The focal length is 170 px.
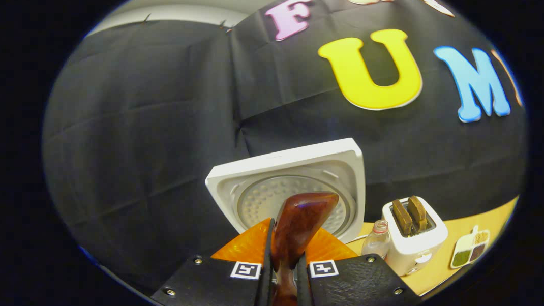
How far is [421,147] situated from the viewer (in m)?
0.345

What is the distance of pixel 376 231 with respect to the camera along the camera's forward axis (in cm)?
21.7

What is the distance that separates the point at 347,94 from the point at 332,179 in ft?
1.355

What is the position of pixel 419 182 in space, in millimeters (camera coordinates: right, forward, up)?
(480, 361, -113)

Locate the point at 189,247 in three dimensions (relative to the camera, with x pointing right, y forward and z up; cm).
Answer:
(-48.6, 69.8, -61.1)

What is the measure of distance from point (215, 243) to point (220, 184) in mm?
848

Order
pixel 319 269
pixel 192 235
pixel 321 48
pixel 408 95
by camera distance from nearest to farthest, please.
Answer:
pixel 319 269
pixel 408 95
pixel 321 48
pixel 192 235

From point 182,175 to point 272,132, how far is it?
1.658ft

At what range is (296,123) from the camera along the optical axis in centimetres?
61.5

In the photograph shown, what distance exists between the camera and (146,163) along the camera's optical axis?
60.9cm

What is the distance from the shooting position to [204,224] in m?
0.760

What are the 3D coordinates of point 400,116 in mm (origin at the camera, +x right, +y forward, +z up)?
(391, 373, 128)

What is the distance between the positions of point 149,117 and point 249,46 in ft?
2.167

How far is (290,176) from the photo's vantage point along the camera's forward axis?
19.5 centimetres

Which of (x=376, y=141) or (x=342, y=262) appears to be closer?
(x=342, y=262)

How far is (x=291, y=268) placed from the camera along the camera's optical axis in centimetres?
8.0

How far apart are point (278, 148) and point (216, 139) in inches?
14.02

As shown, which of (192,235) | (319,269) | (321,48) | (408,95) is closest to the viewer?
(319,269)

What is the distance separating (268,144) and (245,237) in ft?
2.023

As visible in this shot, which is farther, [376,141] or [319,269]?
[376,141]

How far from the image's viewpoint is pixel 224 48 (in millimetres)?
791

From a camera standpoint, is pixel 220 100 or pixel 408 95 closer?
pixel 408 95

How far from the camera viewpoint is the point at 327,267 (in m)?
0.060
